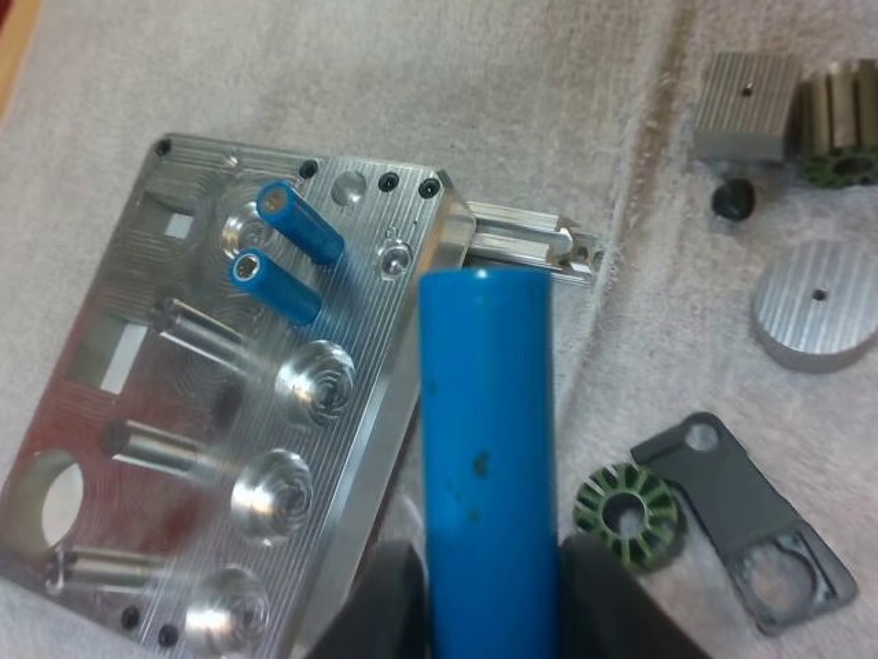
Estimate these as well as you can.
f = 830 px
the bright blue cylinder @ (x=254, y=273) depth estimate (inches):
13
